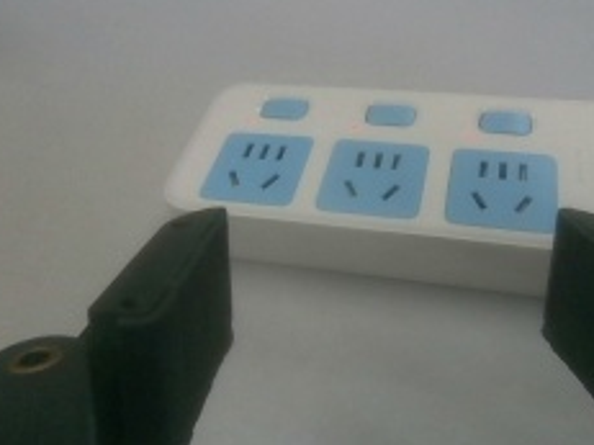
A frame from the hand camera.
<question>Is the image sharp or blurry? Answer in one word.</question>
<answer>Blurry</answer>
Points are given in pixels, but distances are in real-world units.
<question>What distance separates the spot at pixel (14, 335) from the spot at pixel (520, 407)? Roughly is fine.</question>
<answer>around 17 cm</answer>
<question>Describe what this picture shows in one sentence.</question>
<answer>A white power strip with light blue sockets and switches lies on a pale surface, with dark gripper fingers in the foreground.</answer>
<question>Please report the distance between the lens and the power strip near (412, 176). Roughly is fine.</question>
<answer>around 18 cm</answer>
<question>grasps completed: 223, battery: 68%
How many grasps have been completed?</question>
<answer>223 grasps</answer>
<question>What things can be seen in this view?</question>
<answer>A power strip, a pale surface and two dark gripper fingers.</answer>
<question>Length of the straight line joining the spot at pixel (91, 196) and the spot at pixel (579, 304)? Roughly is fine.</question>
<answer>around 21 cm</answer>
<question>Taking 9 cm as the threshold, is the spot at pixel (286, 348) beyond it from the camera?</question>
<answer>yep</answer>
